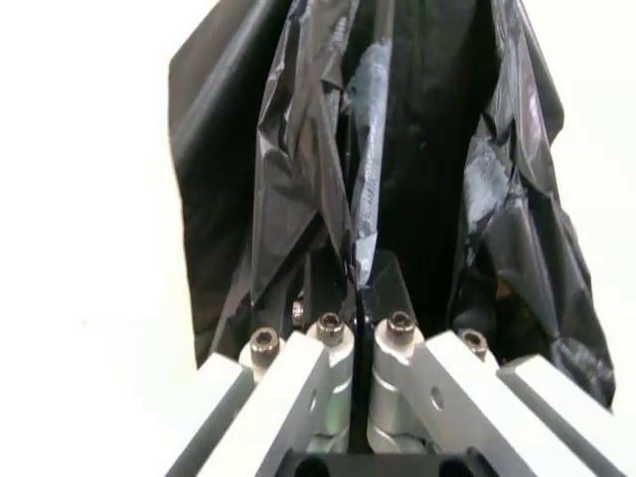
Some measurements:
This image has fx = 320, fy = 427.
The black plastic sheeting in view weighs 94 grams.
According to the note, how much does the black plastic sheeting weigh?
The black plastic sheeting weighs 94 grams.

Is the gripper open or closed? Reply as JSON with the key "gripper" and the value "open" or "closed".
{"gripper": "closed"}

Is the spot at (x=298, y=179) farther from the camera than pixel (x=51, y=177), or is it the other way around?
pixel (x=51, y=177)

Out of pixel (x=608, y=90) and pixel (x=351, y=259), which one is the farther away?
pixel (x=608, y=90)

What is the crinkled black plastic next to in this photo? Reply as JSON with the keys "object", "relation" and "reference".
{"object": "crinkled black plastic", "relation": "next to", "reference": "gripper"}

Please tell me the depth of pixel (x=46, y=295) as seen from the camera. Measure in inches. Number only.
11.0

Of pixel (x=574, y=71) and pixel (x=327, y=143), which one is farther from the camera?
pixel (x=574, y=71)

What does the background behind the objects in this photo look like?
The background is a plain, very bright white surface.

